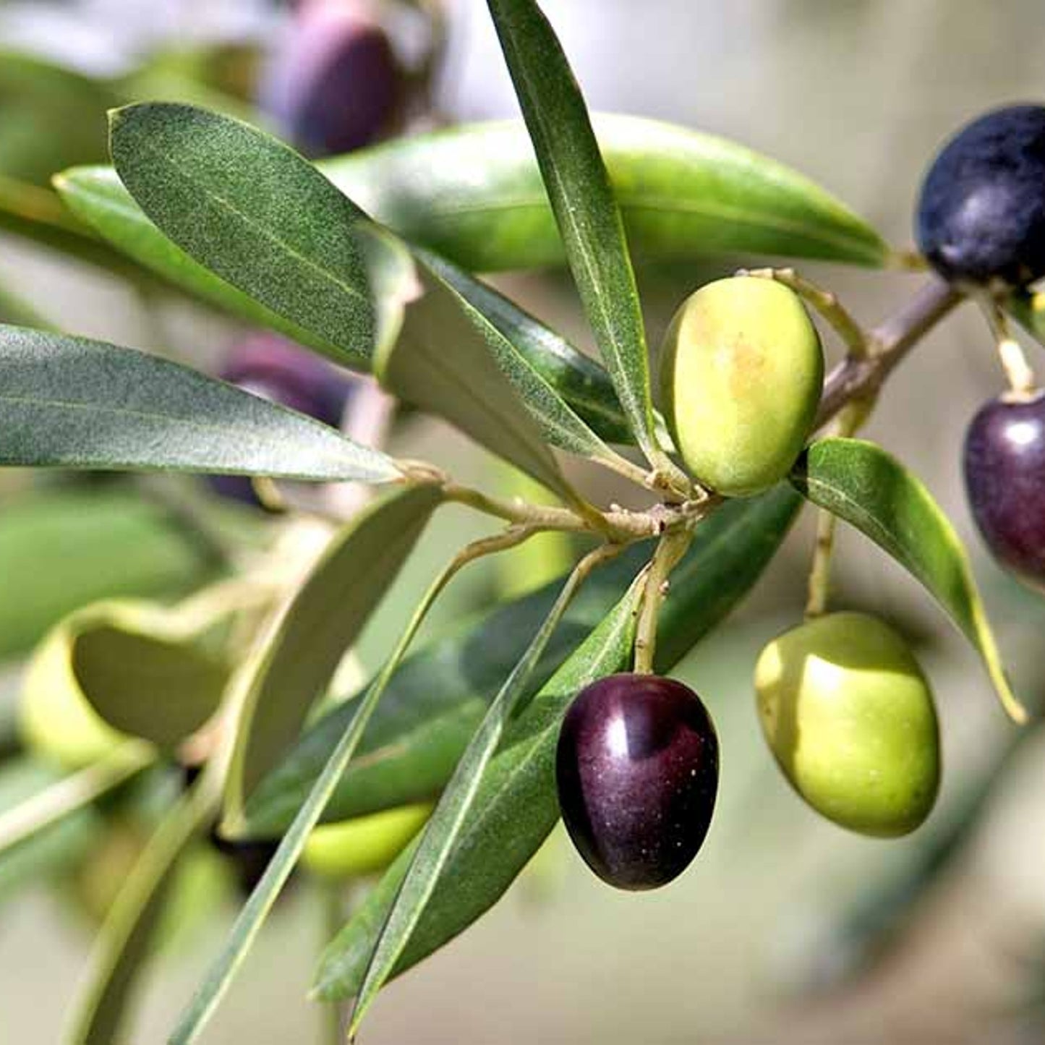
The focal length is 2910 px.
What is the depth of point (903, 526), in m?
0.28
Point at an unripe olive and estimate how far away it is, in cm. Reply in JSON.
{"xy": [850, 723], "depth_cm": 28.7}
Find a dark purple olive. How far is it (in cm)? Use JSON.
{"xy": [636, 777], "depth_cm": 25.9}
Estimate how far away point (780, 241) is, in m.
0.34
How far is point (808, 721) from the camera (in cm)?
29.0
